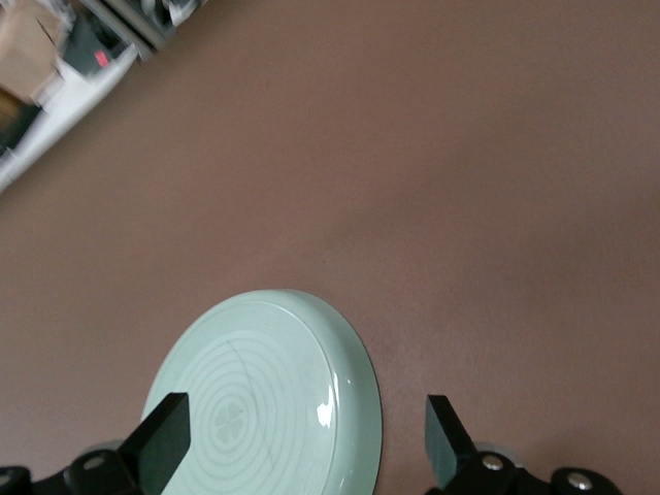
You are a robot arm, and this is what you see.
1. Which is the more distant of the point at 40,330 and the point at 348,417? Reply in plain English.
The farther one is the point at 40,330.
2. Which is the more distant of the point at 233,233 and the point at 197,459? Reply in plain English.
The farther one is the point at 233,233.
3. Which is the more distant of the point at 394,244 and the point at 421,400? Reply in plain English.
The farther one is the point at 394,244.
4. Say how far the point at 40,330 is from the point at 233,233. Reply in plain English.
The distance is about 25.1 cm.
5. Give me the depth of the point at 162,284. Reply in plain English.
Approximately 34.2 cm.
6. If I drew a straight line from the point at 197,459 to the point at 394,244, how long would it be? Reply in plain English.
Close to 17.5 cm.
